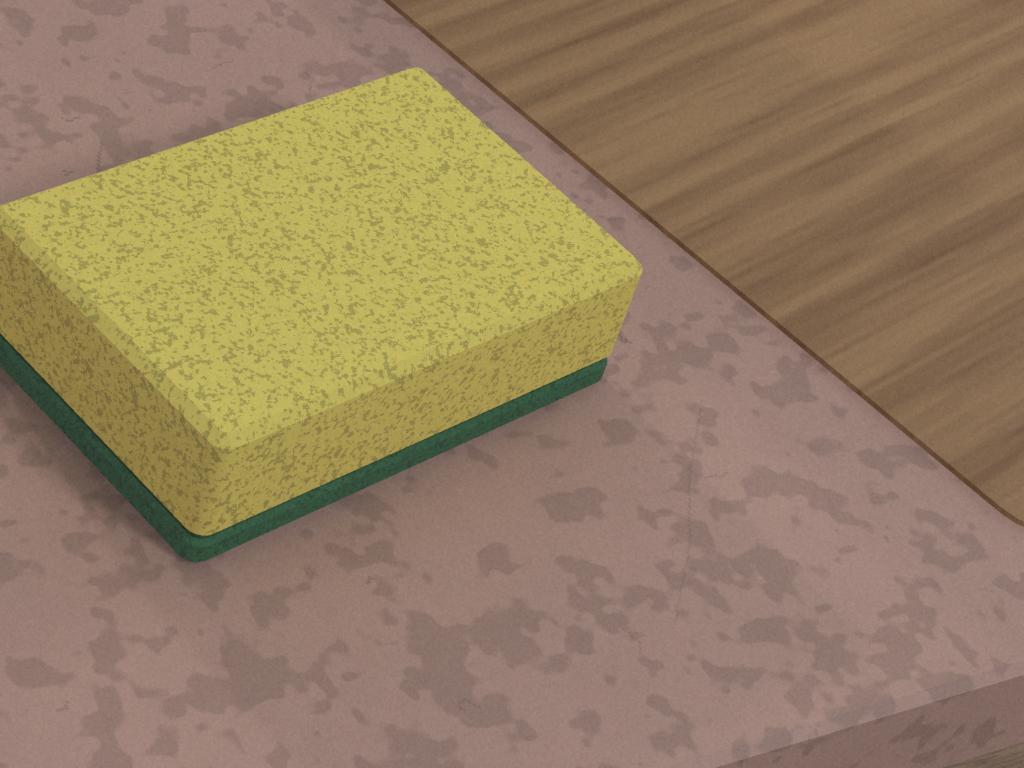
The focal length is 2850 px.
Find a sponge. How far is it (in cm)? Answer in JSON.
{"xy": [303, 306], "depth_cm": 52.2}
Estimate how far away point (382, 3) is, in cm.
65.6
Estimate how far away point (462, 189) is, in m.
0.560
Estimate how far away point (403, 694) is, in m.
0.502
